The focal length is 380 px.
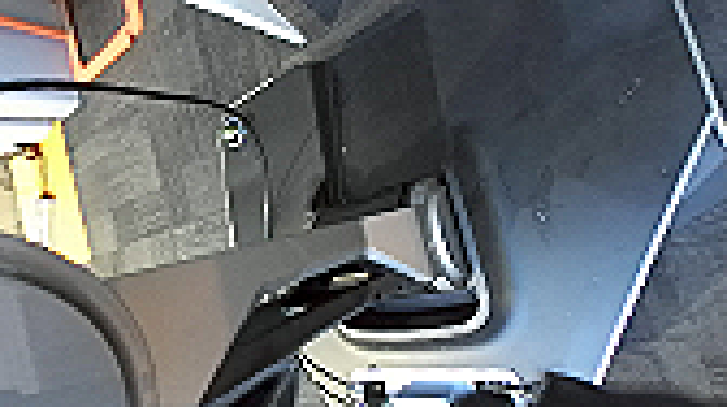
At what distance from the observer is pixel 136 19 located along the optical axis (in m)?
1.22

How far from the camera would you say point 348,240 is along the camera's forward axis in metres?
0.29

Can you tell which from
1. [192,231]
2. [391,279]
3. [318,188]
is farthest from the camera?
[192,231]

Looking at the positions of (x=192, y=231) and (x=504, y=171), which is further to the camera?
(x=192, y=231)

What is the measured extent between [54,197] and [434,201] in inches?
74.99

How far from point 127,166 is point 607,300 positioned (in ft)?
4.71

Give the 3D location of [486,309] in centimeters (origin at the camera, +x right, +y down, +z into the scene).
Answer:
(14.1, 10.8, 39.7)

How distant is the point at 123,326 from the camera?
0.457 ft

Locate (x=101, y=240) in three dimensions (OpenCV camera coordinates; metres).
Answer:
(-0.985, 0.131, 1.472)

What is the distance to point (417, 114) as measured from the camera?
506 millimetres

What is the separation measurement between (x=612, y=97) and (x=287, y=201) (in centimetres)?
43.2

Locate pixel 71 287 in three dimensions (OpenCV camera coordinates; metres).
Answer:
(-0.094, 0.027, 0.126)

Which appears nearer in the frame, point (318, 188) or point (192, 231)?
point (318, 188)

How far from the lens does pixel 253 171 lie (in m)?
0.64

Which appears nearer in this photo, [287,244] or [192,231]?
[287,244]

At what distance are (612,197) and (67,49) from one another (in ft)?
5.99

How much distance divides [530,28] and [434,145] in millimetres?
163

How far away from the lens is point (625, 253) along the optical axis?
351 mm

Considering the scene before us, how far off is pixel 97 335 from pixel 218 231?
1.01 meters

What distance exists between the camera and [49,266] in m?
0.12

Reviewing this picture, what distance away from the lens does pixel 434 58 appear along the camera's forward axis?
0.50m

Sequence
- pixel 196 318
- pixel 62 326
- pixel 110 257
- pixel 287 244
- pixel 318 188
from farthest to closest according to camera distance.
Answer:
pixel 110 257
pixel 318 188
pixel 287 244
pixel 196 318
pixel 62 326

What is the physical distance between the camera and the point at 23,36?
4.354 ft
